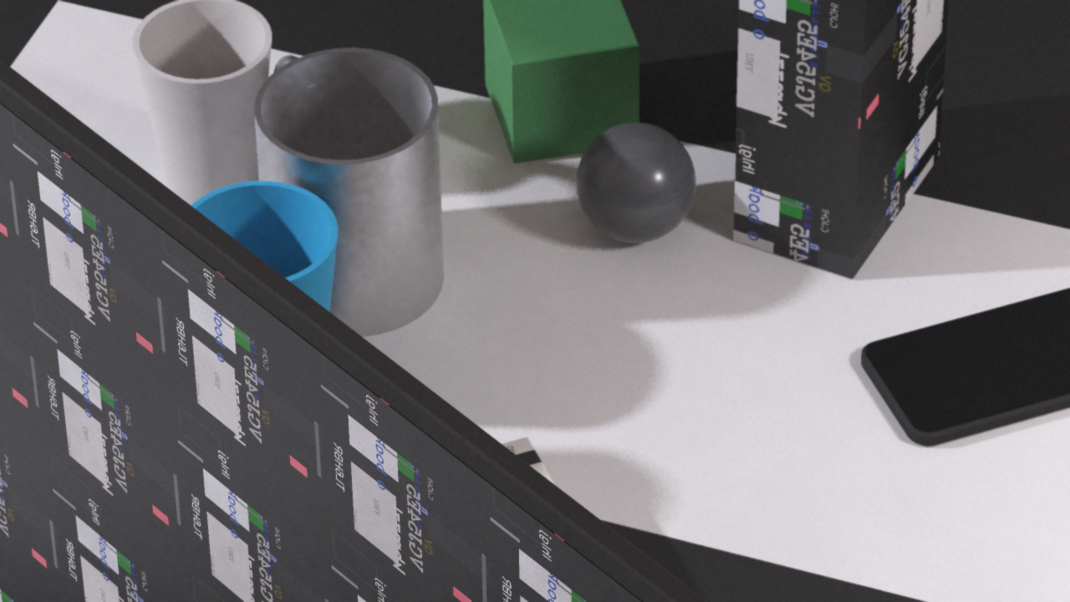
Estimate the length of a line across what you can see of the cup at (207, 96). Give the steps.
Actual size ≈ 5.6 cm
Edge pixels: (149, 111), (263, 83)
Apparent size = √((263 − 149)² + (111 − 83)²) = 117 px
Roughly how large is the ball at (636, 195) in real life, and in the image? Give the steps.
Actual size ≈ 5.6 cm
Edge pixels: (636, 123), (636, 242)
Apparent size = 242 − 123 = 119 px
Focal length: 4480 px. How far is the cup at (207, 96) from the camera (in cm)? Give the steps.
Distance from the camera = focal length × actual size / apparent size = 4480 × 5.6 / 117 = 214.4 cm
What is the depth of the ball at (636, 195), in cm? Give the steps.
Distance from the camera = focal length × actual size / apparent size = 4480 × 5.6 / 119 = 210.8 cm
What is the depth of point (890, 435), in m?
2.021
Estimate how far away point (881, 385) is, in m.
2.035
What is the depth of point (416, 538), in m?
1.367
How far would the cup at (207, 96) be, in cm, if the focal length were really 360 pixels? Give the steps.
Distance from the camera = focal length × actual size / apparent size = 360 × 5.6 / 117 = 17.2 cm
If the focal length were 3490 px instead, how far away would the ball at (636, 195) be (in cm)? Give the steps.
Distance from the camera = focal length × actual size / apparent size = 3490 × 5.6 / 119 = 164.2 cm
